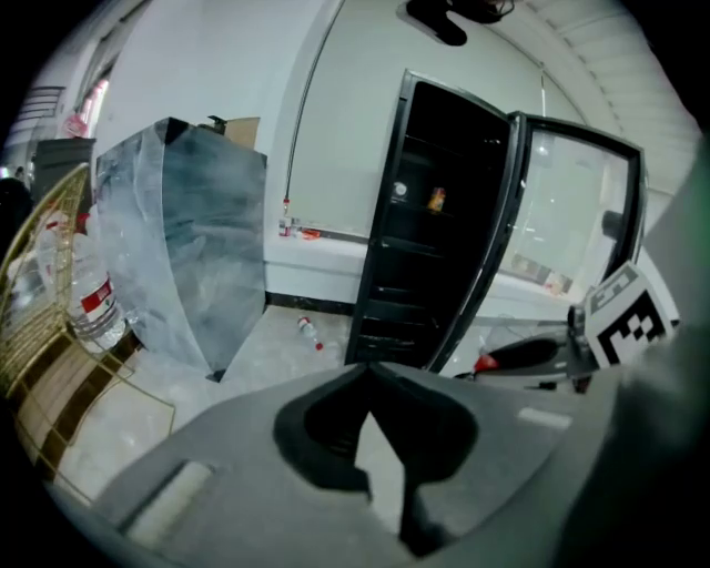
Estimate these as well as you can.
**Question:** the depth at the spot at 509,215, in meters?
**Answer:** 0.377 m

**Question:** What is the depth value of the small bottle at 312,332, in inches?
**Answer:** 30.1 in

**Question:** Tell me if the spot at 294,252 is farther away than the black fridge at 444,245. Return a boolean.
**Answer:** true

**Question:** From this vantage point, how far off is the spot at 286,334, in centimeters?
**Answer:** 76.2 cm

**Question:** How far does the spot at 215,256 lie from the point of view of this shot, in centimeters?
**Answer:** 42.7 cm

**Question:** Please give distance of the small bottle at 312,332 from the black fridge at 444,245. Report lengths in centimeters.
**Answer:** 73.3 cm

